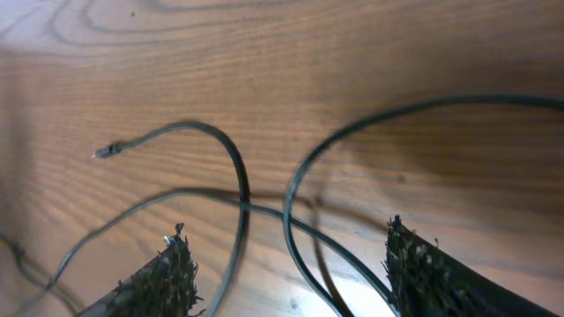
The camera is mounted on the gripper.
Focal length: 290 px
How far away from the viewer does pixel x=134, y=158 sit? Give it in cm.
26.5
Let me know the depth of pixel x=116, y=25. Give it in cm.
29.9
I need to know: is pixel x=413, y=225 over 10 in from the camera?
Nope.
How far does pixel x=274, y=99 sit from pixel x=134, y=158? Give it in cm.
15.5
